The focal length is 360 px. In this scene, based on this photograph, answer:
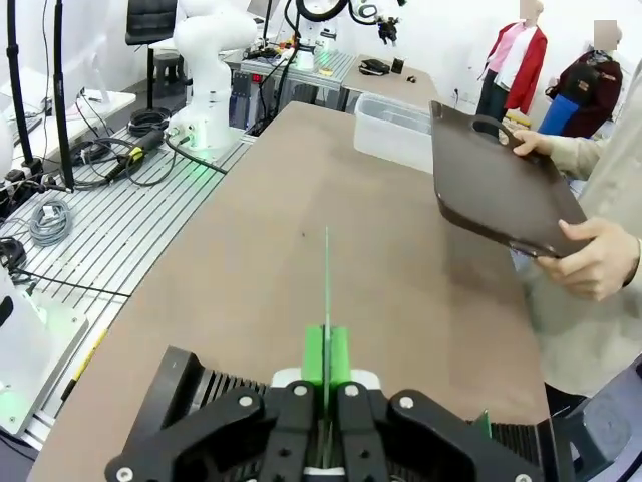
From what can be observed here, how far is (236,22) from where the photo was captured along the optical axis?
2.605 ft

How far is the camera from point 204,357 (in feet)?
1.268

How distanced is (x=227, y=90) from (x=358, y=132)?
40.6 cm

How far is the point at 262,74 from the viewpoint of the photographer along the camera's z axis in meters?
1.846

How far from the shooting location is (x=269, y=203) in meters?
0.631

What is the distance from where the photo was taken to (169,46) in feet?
5.825

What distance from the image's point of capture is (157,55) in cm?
279.9

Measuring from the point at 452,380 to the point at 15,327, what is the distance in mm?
614

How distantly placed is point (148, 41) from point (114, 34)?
645 mm

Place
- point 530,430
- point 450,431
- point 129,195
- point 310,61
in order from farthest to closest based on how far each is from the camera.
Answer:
point 310,61
point 129,195
point 530,430
point 450,431

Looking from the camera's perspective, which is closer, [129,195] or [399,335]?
[399,335]

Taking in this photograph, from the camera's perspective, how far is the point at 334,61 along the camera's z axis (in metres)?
2.192

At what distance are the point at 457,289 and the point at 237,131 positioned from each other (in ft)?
2.818

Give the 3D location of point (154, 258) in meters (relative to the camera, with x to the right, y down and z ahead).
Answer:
(-0.325, 0.011, 0.652)

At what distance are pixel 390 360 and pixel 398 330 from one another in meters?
0.053

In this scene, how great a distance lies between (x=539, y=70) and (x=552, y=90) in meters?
0.278

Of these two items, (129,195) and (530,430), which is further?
(129,195)

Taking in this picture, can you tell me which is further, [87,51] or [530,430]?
[87,51]

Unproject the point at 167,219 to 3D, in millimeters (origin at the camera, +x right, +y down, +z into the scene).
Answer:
(-343, -74, 748)

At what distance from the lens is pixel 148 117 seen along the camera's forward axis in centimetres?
104.7

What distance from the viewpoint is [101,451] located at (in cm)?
27.3

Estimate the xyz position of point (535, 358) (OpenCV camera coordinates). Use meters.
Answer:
(0.335, 0.166, 0.475)

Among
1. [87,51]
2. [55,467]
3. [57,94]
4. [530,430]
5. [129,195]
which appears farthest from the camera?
[87,51]
